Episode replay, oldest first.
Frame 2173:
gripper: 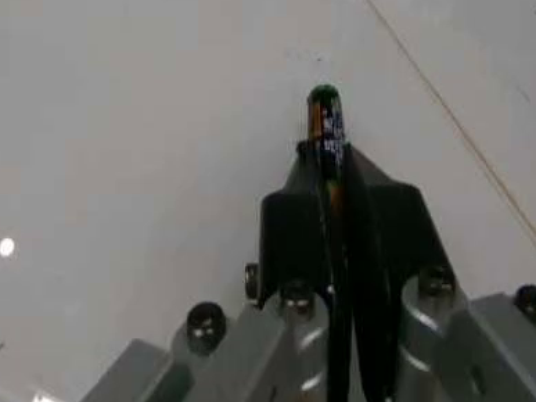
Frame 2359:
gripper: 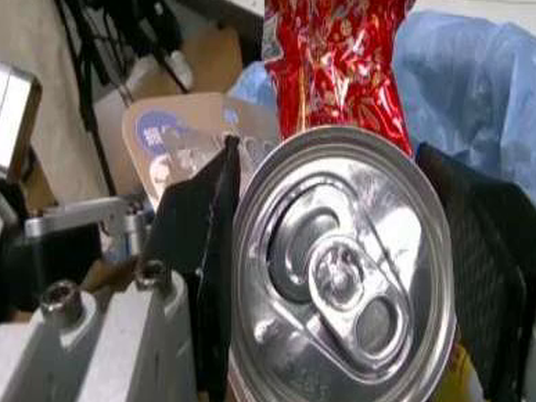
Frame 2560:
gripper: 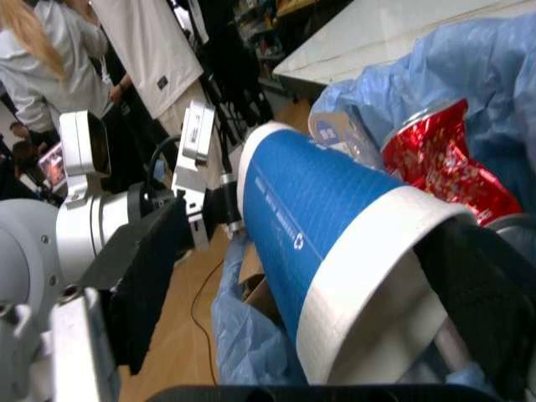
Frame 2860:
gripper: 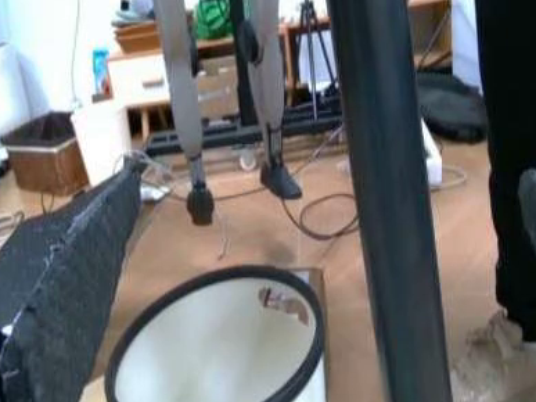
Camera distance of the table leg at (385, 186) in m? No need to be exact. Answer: About 0.24 meters.
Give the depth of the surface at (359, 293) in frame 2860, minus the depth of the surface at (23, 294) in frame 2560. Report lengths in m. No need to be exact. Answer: 0.99 meters.
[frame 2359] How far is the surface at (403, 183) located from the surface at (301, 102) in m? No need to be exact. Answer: About 0.04 meters.
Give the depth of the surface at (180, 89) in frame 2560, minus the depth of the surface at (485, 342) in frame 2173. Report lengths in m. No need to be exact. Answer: 1.02 meters.
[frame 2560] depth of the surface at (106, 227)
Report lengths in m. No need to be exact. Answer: About 0.24 meters.
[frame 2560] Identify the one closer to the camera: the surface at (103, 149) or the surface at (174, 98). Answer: The surface at (103, 149).
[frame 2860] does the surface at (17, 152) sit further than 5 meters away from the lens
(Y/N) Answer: N.
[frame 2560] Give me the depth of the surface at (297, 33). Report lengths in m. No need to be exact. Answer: About 1.97 meters.
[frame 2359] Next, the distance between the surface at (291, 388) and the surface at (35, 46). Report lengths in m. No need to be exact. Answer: About 1.14 meters.
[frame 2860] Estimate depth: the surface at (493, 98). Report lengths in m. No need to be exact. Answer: About 0.66 meters.
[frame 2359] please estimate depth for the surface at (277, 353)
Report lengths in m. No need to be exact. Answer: About 0.12 meters.
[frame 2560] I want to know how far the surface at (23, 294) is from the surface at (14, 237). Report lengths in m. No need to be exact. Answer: About 0.03 meters.
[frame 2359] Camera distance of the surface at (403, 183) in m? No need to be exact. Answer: About 0.12 meters.
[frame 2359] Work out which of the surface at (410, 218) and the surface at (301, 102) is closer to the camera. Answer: The surface at (410, 218).
